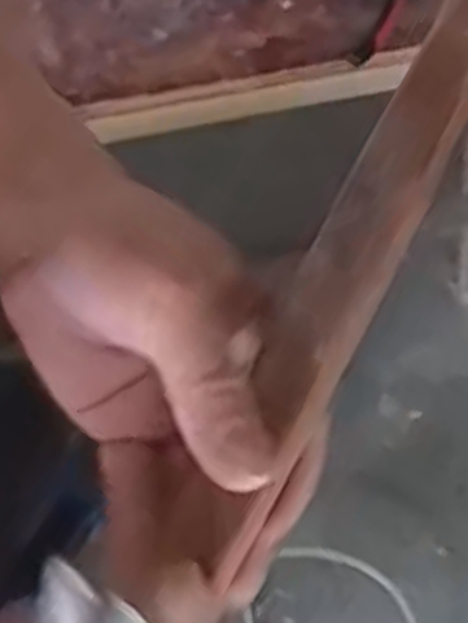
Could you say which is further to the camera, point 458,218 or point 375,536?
point 458,218

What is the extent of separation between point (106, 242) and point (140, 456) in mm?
79

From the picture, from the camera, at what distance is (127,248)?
302mm

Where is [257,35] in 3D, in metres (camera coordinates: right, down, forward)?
(0.018, -0.205, 0.699)

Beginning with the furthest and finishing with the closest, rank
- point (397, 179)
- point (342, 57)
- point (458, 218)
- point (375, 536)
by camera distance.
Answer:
point (458, 218), point (375, 536), point (342, 57), point (397, 179)

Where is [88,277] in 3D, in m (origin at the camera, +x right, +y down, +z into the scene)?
(-0.047, -0.011, 0.307)

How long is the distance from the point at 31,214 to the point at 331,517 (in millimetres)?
1068

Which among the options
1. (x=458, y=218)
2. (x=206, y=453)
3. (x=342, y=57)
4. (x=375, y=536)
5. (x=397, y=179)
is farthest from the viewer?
(x=458, y=218)

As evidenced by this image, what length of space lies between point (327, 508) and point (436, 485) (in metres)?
0.159

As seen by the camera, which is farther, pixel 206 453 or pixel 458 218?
pixel 458 218

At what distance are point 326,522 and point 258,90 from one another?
0.771 m

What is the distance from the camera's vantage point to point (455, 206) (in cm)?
153.1

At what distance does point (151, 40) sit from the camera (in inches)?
27.55

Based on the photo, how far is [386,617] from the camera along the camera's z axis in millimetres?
1240

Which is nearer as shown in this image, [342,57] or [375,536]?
[342,57]

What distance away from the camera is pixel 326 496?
134.0 centimetres

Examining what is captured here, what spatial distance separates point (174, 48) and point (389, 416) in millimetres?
846

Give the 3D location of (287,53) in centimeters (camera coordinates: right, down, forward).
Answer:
(4.0, -19.1, 70.1)

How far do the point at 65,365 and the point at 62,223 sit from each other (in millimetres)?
50

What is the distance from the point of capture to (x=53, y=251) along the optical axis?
314mm

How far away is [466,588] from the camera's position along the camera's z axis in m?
1.298

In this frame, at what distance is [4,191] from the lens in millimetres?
337

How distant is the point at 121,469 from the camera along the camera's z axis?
1.105ft
